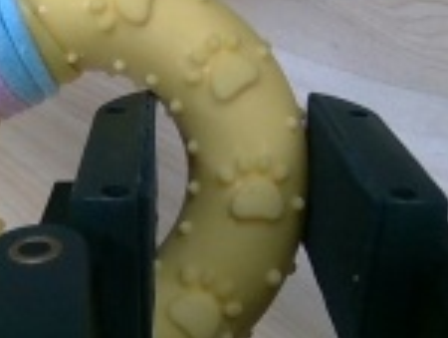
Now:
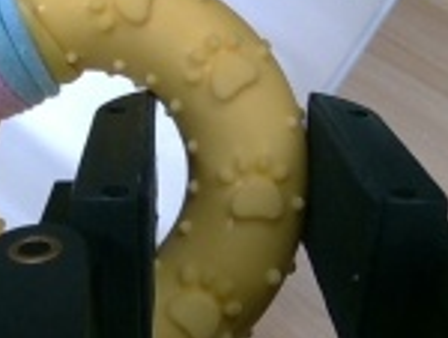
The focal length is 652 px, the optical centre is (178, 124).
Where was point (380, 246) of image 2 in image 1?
on the gripper
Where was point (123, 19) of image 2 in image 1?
moved
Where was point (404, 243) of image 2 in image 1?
on the gripper
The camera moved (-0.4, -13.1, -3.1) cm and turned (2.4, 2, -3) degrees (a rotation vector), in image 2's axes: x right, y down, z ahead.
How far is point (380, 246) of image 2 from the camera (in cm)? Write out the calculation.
In image 1: it moves with the camera, so can't triangulate
Depth ~ 7.4 cm
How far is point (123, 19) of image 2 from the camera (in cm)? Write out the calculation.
In image 1: it moved, so can't triangulate
Depth ~ 9.5 cm
